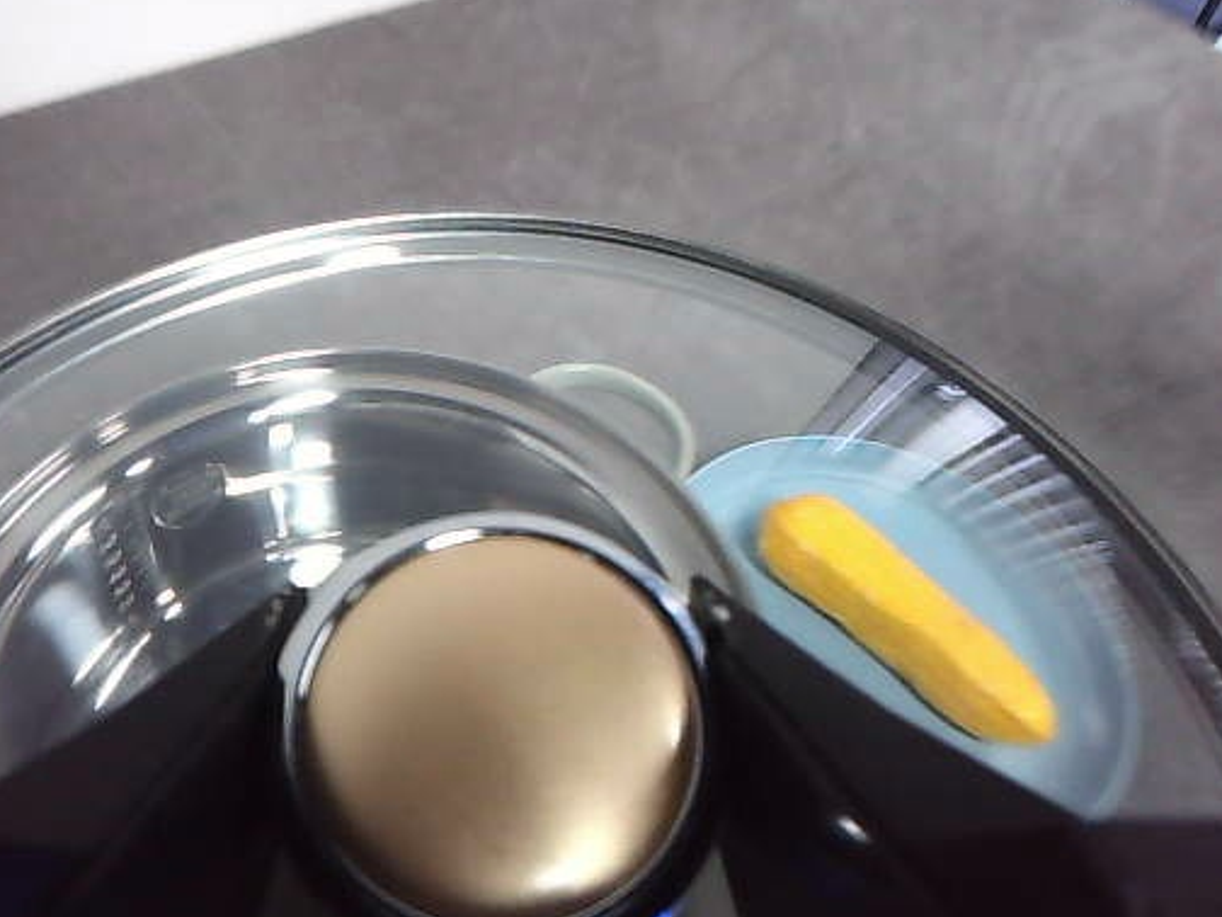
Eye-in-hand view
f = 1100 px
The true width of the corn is 4 cm.
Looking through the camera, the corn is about 45 cm away.
